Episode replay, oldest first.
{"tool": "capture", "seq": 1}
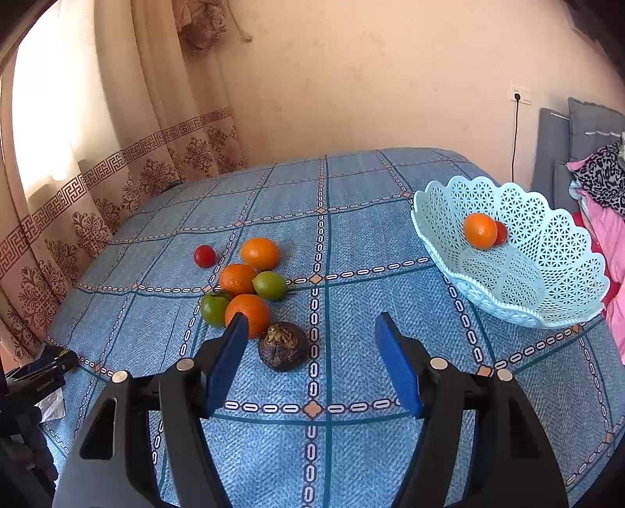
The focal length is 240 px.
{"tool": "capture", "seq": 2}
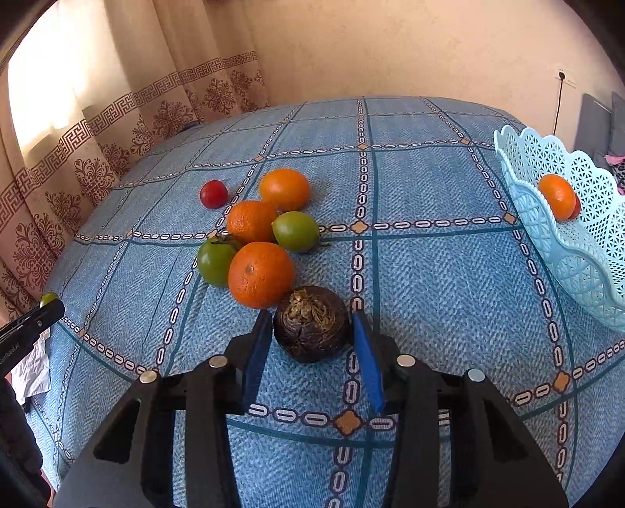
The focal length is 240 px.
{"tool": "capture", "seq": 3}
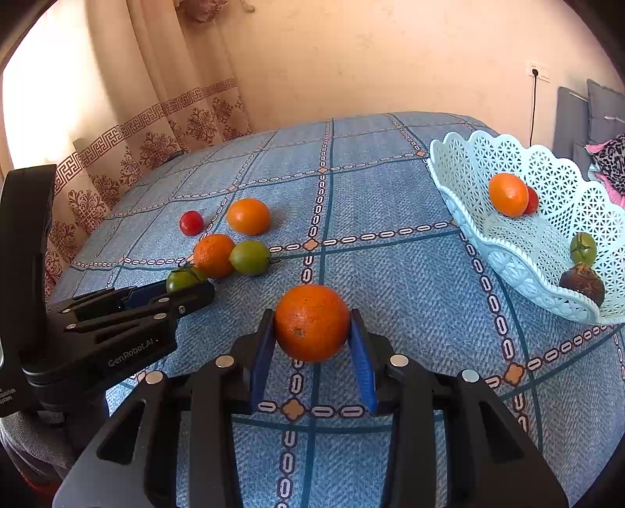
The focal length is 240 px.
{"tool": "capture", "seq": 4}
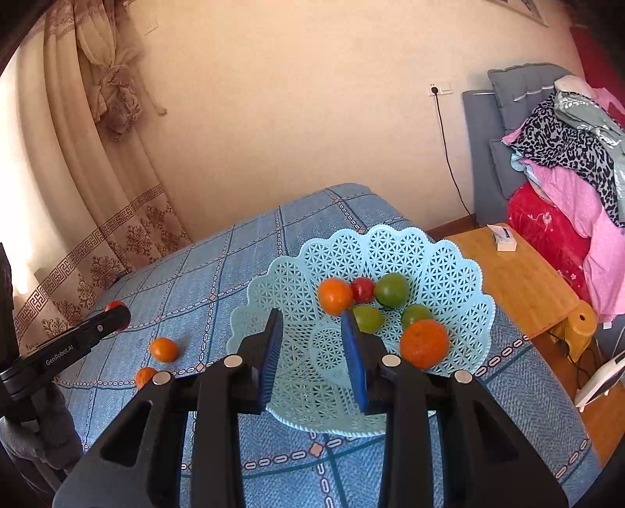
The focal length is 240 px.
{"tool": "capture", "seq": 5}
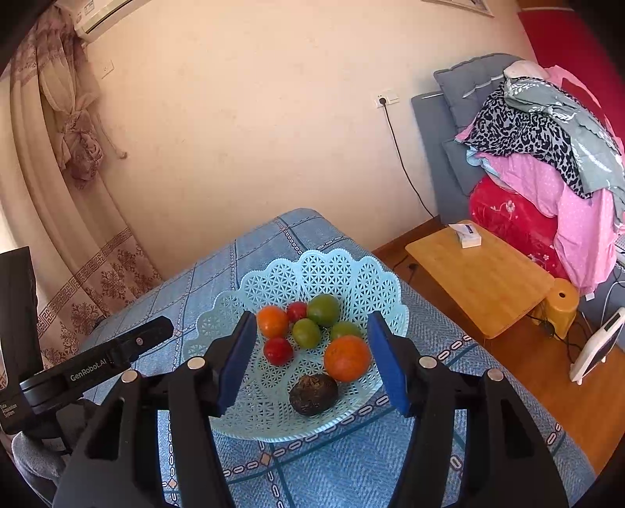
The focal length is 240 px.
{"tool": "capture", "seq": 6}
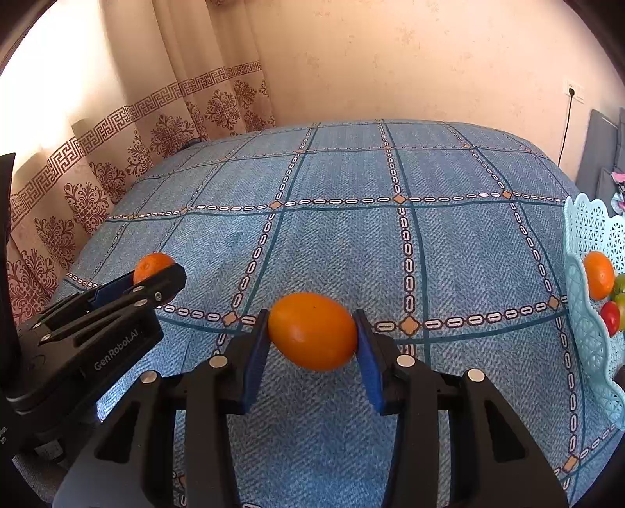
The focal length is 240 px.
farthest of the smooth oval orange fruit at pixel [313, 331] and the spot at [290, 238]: The spot at [290, 238]
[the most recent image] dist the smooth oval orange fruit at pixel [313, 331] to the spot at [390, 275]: 9 cm
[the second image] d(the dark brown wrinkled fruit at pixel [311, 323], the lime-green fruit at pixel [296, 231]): 6 cm
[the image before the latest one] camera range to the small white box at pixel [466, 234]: 84 cm
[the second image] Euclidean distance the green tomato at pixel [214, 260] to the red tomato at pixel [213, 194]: 10 cm
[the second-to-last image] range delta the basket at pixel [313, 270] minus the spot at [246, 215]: -88 cm
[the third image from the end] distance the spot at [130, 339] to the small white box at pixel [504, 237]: 122 cm
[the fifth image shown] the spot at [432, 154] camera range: 120 cm
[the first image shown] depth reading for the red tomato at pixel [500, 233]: 20 cm
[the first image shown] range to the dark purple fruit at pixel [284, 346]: 17 cm
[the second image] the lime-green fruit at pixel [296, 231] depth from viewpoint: 15 cm
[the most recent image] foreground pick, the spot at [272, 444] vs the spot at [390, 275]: The spot at [272, 444]
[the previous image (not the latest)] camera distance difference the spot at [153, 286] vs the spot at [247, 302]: 82 cm
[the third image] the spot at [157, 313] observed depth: 11 cm
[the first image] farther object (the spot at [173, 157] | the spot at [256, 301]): The spot at [173, 157]
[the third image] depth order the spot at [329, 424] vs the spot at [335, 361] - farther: The spot at [335, 361]
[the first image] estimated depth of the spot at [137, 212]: 49 cm
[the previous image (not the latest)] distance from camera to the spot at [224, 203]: 111 cm
